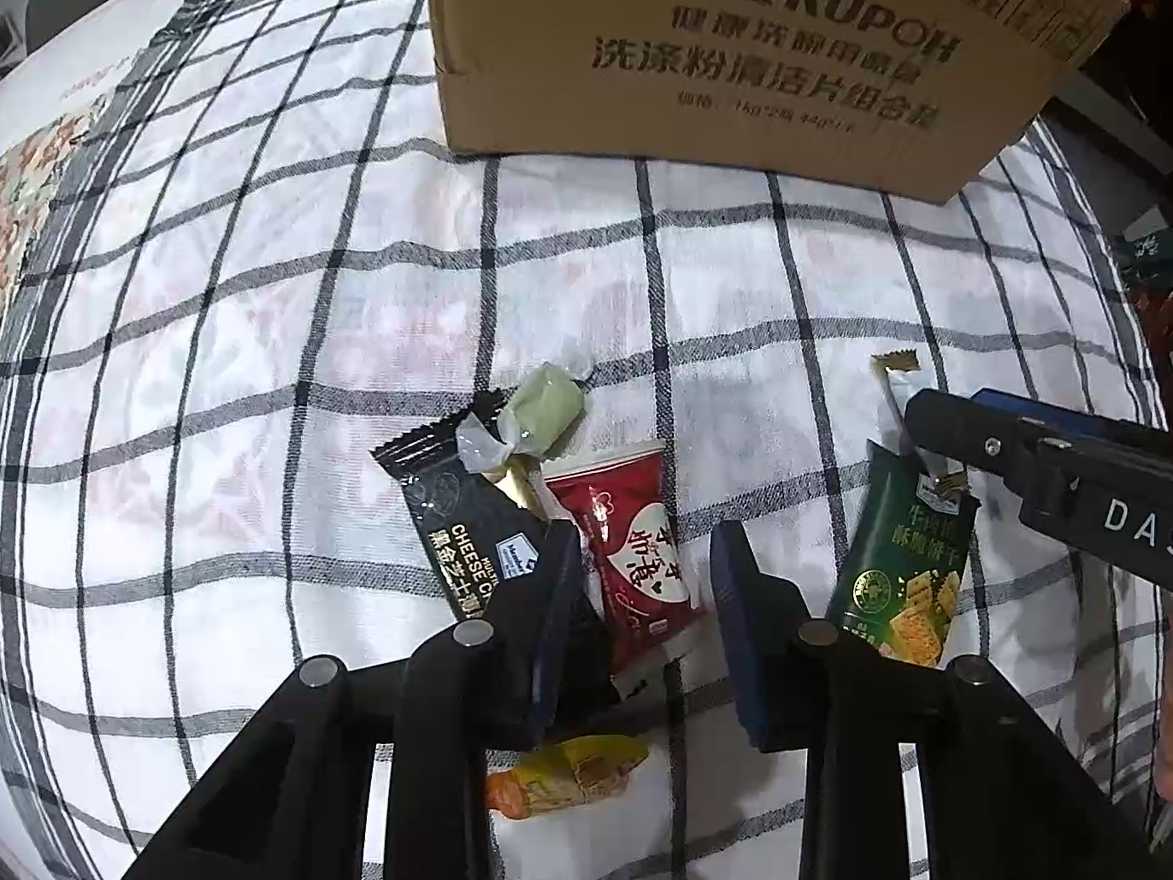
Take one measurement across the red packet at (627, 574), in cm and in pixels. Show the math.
Actual size: about 5.6 cm
Opposite edges: (600, 453), (645, 655)
Size in pixels = sqrt((645 - 600)^2 + (655 - 453)^2) = 207 px
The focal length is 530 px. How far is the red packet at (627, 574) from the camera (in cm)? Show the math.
Distance = focal length * actual size / size in pixels = 530 * 5.6 / 207 = 14.3 cm
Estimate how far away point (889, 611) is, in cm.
14.3
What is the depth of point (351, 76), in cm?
19.2
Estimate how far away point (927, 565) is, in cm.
14.9
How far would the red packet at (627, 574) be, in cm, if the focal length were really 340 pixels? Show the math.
Distance = focal length * actual size / size in pixels = 340 * 5.6 / 207 = 9.2 cm
